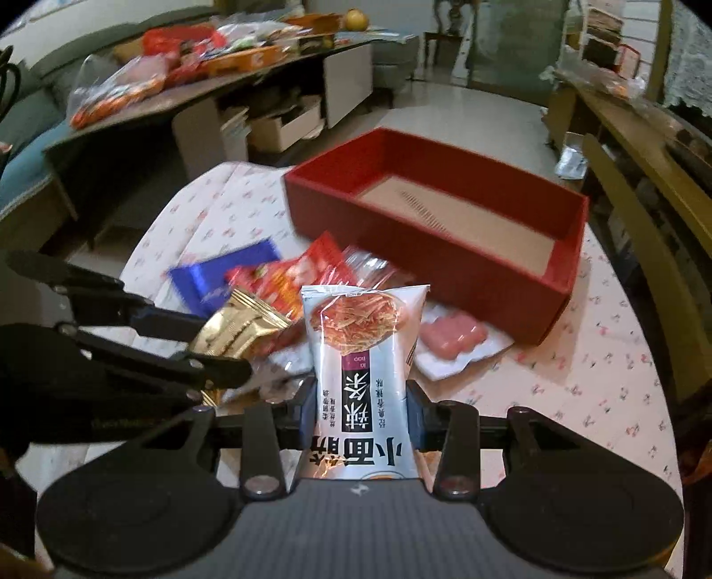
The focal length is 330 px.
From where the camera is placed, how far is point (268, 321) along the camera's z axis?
0.190 metres

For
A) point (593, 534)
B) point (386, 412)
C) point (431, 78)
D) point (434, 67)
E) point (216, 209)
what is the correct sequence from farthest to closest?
point (434, 67) → point (431, 78) → point (216, 209) → point (386, 412) → point (593, 534)

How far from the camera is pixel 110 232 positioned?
0.857 metres

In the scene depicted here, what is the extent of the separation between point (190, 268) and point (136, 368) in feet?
0.533

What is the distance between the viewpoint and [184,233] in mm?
363

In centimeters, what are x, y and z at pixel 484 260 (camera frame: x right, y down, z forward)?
(9.2, -3.6, 22.9)

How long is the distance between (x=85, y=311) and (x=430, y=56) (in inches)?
146.00

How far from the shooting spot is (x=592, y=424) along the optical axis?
214 mm

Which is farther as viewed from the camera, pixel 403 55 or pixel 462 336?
pixel 403 55

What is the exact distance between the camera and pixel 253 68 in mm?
566

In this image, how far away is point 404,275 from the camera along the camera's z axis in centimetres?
28.4

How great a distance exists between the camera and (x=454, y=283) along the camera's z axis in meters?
0.263

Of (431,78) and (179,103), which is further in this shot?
(431,78)

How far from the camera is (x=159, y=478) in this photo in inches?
1.98

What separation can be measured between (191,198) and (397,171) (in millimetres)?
288

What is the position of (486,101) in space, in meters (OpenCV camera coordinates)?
(0.836, -1.360, 1.748)

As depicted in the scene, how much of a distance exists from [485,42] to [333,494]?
2.869 metres

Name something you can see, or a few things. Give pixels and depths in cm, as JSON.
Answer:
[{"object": "white tray", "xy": [440, 367], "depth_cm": 23.9}, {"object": "white noodle-snack bag", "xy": [363, 356], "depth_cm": 13.7}]
